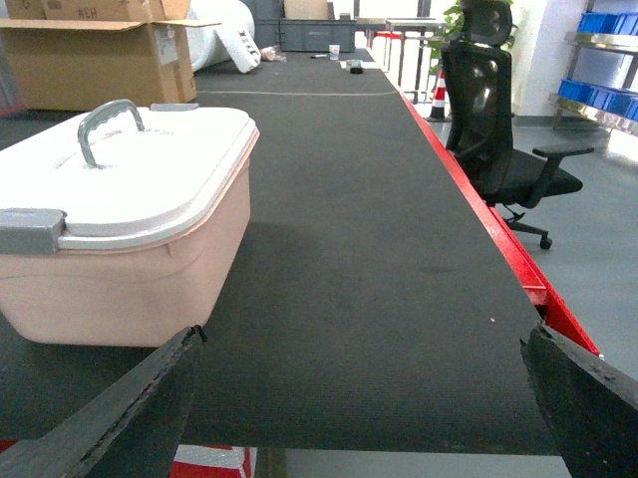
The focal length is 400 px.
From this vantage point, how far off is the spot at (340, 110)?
1281 millimetres

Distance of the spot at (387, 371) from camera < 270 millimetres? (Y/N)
N

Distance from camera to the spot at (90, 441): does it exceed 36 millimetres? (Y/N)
Y

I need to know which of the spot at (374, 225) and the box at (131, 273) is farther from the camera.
the spot at (374, 225)

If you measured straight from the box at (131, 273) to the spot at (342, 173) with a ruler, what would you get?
557 millimetres

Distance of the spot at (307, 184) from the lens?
760 millimetres

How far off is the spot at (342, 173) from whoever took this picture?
809 millimetres

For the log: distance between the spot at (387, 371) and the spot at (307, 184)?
461 millimetres

